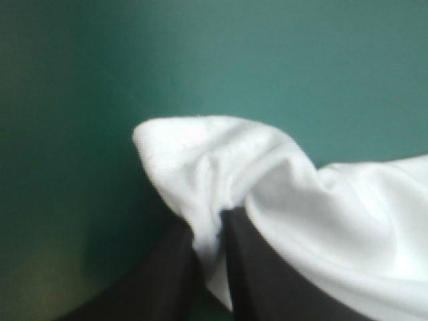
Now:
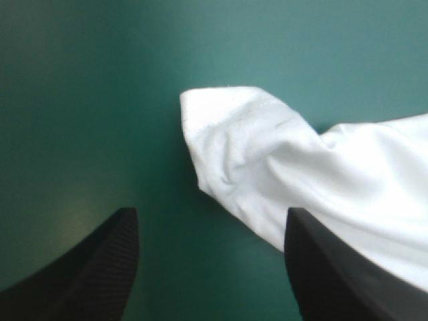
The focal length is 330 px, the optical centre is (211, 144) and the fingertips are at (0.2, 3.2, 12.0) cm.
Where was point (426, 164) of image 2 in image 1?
out of view
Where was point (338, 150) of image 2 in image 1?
[337, 192]
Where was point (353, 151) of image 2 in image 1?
[353, 197]
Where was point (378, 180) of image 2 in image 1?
[386, 234]
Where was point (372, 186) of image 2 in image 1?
[379, 243]
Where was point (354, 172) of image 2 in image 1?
[356, 223]
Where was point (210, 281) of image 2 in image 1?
out of view
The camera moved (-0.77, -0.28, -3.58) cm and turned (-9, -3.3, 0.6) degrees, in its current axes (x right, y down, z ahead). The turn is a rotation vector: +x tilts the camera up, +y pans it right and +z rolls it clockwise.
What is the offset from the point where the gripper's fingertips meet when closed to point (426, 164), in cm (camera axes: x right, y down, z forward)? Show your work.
Same point in image 1: out of view, so can't triangulate
Estimated depth ≈ 17.5 cm
Right of the camera = (x − centre x) × depth / focal length = (426 − 211) × 17.5 / 330 = 11.4 cm
Down from the camera = (y − centre y) × depth / focal length = (164 − 144) × 17.5 / 330 = 1.1 cm
From the fingertips = (right, down, depth) − fingertips = (11.4, 1.1, 17.5) − (0.2, 3.2, 12.0) = (11.2, -2.1, 5.5) cm
Between the fingers? no
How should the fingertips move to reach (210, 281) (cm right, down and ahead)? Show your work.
Same point in image 1: out of view, so can't triangulate
Estimated depth ≈ 18.4 cm
Right of the camera = (x − centre x) × depth / focal length = (210 − 211) × 18.4 / 330 = -0.1 cm
Down from the camera = (y − centre y) × depth / focal length = (281 − 144) × 18.4 / 330 = 7.6 cm
From the fingertips = (right, down, depth) − fingertips = (-0.1, 7.6, 18.4) − (0.2, 3.2, 12.0) = (-0.3, 4.4, 6.4) cm
Between the fingers? no
